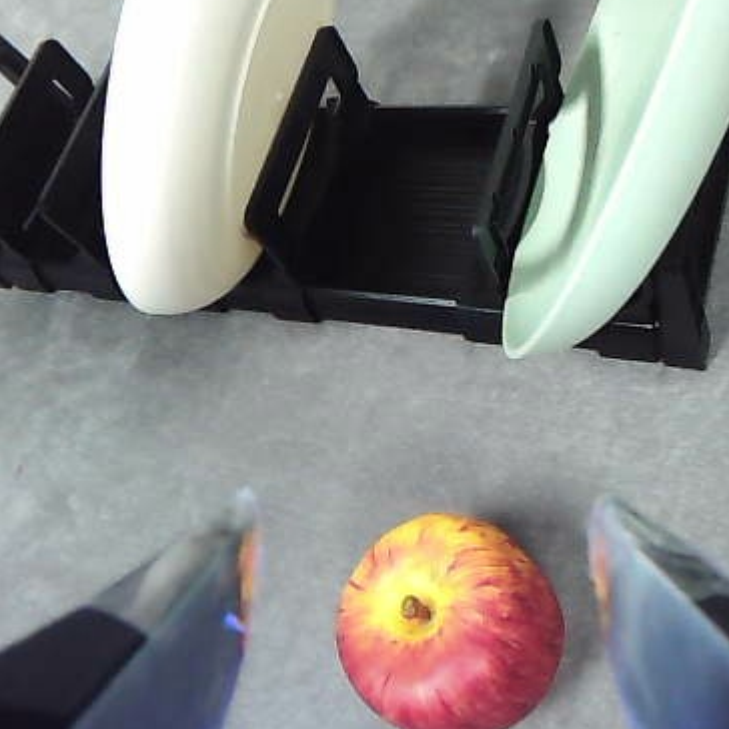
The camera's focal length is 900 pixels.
What's the grasp width for the apple at (451, 625)?
1) 0.041 m
2) 0.071 m
2
Guess how far the apple at (451, 625) is from the lens.
1) 0.274 m
2) 0.134 m
3) 0.066 m
1
